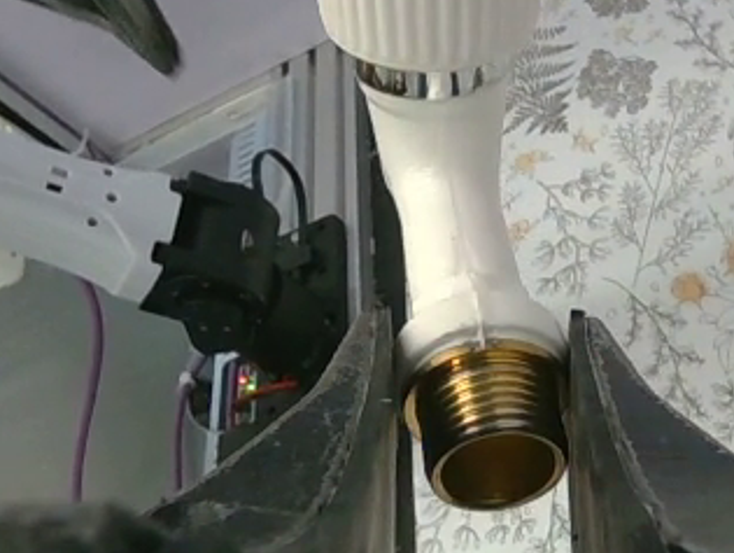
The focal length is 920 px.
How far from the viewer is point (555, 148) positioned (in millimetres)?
618

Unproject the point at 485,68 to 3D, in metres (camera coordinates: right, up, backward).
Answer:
(0.018, 0.032, -0.138)

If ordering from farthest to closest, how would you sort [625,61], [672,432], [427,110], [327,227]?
[327,227]
[625,61]
[427,110]
[672,432]

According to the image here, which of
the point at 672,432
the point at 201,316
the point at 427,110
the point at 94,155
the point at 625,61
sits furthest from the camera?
the point at 94,155

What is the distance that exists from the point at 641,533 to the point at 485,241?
82 millimetres

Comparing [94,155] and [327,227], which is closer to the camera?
[327,227]

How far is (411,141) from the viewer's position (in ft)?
0.482

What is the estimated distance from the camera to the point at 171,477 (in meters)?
0.668

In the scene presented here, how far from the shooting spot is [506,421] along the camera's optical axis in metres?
0.121

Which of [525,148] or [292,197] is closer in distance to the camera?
[525,148]

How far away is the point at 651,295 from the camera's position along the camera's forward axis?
51.9 cm

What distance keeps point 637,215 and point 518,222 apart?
8.4cm

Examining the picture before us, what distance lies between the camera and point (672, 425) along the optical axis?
0.311 feet

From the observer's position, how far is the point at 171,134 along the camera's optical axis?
0.900m

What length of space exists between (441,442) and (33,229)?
0.436 m

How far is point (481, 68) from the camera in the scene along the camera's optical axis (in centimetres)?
13.8

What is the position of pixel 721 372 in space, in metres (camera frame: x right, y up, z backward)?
(0.190, -0.052, -0.472)

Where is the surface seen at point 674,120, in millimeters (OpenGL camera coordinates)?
(200, 102, -571)

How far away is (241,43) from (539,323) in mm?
750

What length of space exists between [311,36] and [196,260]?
36.7 centimetres

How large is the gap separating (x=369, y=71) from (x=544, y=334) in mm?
49

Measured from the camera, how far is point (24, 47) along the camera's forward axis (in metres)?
0.843

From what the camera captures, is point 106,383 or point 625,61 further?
point 106,383
